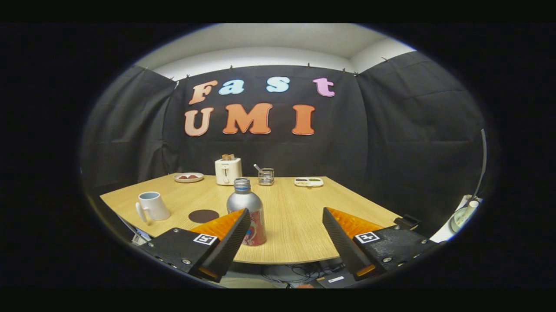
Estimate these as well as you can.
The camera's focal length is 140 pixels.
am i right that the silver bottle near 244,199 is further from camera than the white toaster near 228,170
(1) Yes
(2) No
2
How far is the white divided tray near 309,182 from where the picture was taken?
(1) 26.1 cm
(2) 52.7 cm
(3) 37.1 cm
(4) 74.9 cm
4
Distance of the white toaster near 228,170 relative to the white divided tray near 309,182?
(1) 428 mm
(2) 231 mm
1
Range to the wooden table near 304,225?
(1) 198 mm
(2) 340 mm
2
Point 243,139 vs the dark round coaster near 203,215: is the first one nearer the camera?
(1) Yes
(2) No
2
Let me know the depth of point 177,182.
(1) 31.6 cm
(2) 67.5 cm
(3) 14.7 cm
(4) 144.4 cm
2
